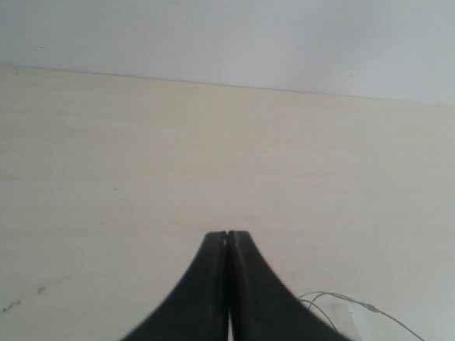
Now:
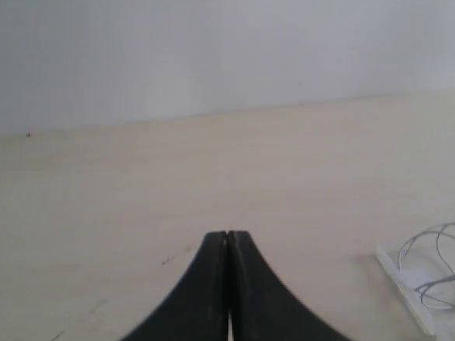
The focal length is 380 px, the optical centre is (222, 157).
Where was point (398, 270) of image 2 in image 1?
out of view
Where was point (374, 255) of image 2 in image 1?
hidden
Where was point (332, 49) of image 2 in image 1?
[257, 43]
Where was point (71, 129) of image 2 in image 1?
out of view
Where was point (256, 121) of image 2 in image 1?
[161, 106]
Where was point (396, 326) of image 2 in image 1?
out of view
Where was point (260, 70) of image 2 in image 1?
[175, 46]
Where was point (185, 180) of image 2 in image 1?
[58, 183]
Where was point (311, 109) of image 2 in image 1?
[223, 103]
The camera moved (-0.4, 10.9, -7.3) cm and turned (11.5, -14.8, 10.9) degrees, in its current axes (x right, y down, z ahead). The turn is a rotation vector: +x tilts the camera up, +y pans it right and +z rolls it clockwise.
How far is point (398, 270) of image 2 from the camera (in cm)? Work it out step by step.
Same point in image 1: out of view, so can't triangulate
Estimated depth ≈ 35.8 cm
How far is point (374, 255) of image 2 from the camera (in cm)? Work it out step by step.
Same point in image 1: hidden, so can't triangulate
Estimated depth ≈ 38.0 cm
